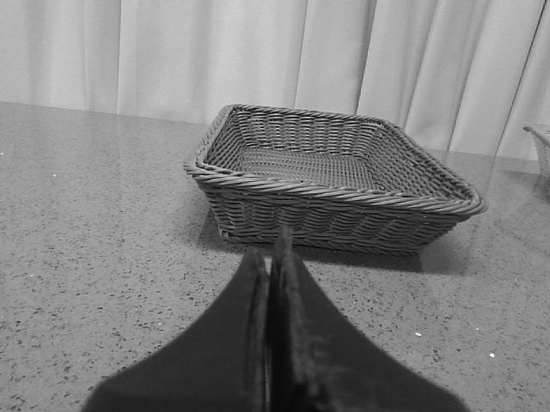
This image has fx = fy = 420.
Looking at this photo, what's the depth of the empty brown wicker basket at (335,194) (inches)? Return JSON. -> {"result_in": 12.0}
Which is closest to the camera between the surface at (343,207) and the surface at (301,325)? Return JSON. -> {"result": "surface at (301,325)"}
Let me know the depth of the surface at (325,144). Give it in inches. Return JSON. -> {"result_in": 24.4}
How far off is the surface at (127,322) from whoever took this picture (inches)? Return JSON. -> {"result_in": 9.7}
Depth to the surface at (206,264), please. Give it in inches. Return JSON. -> {"result_in": 12.5}
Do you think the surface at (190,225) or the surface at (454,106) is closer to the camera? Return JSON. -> {"result": "surface at (190,225)"}
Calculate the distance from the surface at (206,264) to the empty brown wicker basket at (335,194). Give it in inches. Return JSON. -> {"result_in": 4.4}
